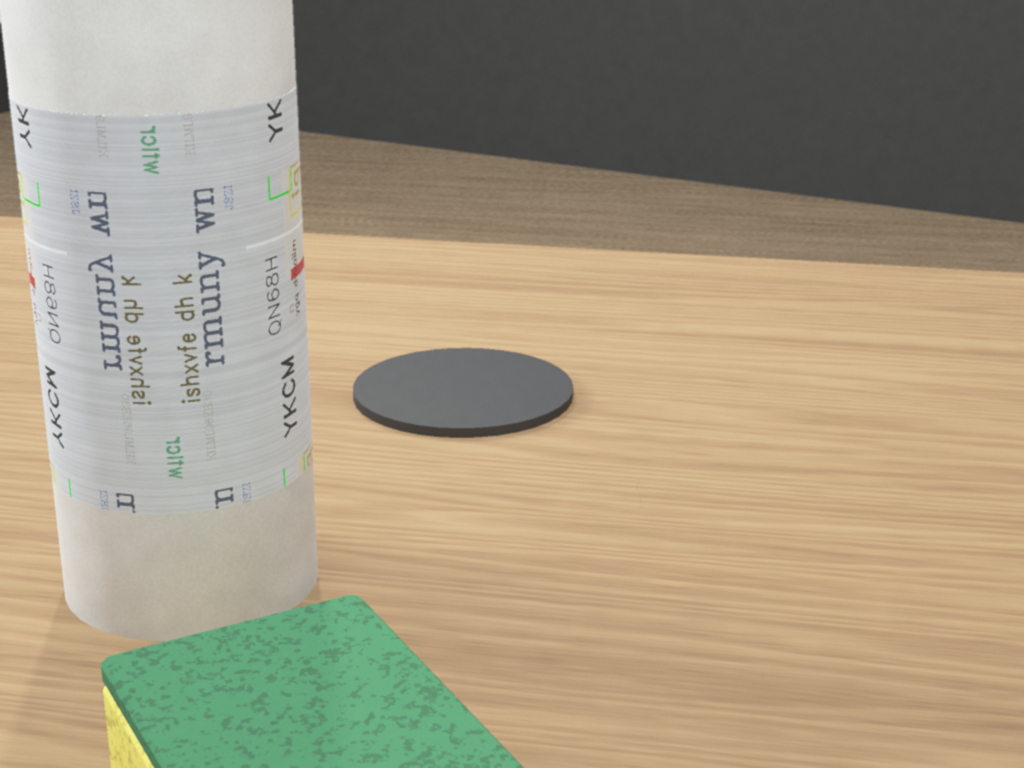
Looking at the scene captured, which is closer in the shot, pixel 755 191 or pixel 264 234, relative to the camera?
pixel 264 234

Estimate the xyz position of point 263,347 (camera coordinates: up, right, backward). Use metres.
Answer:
(0.010, -0.068, -0.433)

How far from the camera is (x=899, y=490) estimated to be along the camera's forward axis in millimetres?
546

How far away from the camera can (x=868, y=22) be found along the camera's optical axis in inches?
137.10

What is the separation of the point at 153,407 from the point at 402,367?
8.91 inches

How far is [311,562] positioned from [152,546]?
0.179ft

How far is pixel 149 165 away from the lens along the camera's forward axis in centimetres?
40.1

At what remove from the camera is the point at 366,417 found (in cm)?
60.5

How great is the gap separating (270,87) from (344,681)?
0.15 meters

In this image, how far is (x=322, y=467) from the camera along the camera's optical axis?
56.2cm

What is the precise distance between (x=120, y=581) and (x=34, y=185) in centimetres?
11.3

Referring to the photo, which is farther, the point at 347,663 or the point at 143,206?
the point at 143,206

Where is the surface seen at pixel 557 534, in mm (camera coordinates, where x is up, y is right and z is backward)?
(-49, 15, -514)

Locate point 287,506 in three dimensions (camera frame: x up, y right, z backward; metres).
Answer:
(-0.035, -0.064, -0.456)

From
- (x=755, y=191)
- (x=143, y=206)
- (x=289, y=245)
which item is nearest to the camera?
(x=143, y=206)

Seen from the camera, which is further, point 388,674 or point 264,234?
point 264,234

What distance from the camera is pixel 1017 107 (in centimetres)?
339.0

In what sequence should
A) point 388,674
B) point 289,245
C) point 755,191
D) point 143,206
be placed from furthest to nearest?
point 755,191 → point 289,245 → point 143,206 → point 388,674

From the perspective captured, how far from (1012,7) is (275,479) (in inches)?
125.81

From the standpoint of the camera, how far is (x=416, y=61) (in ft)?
13.31

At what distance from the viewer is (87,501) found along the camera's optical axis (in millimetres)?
441

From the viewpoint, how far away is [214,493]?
0.44 m

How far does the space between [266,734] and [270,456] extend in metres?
0.11
